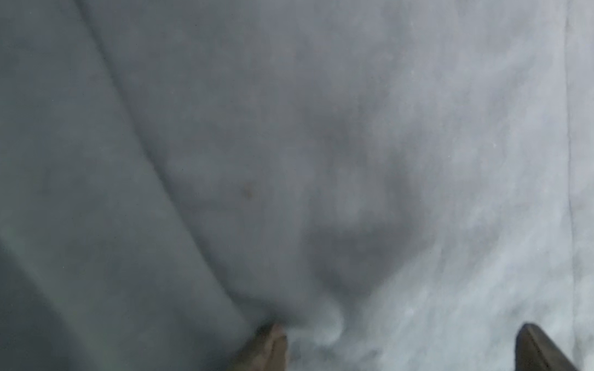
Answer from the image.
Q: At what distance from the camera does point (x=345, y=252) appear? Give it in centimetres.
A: ~11.2 cm.
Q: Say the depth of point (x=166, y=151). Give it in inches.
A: ~3.9 in.
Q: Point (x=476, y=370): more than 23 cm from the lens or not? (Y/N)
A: N.
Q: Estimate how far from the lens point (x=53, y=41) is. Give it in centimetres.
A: ~9.2 cm.
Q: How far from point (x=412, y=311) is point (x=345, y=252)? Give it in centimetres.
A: ~3.1 cm.
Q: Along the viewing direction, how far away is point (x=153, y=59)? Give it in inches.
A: ~3.8 in.
